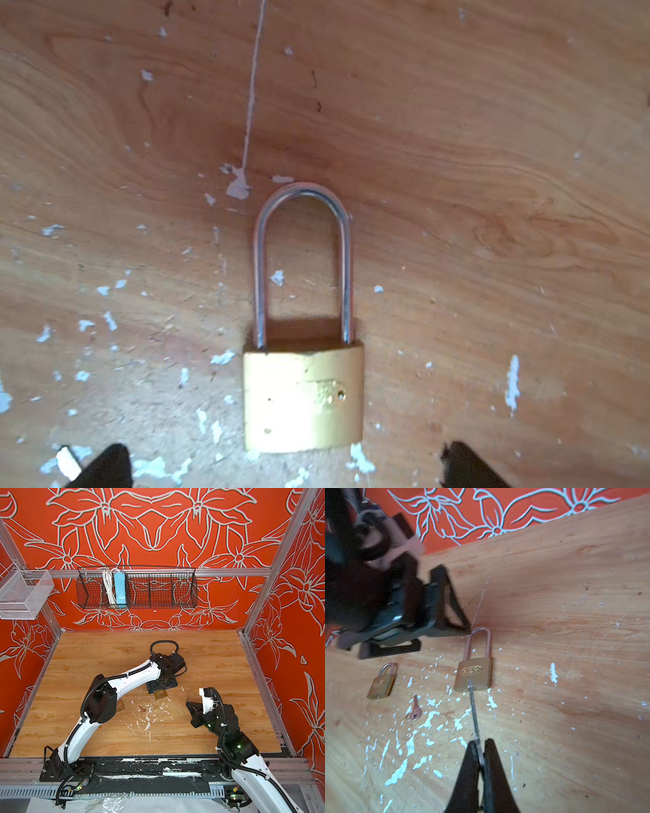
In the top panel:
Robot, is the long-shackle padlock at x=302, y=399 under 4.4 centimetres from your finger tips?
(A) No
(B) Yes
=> A
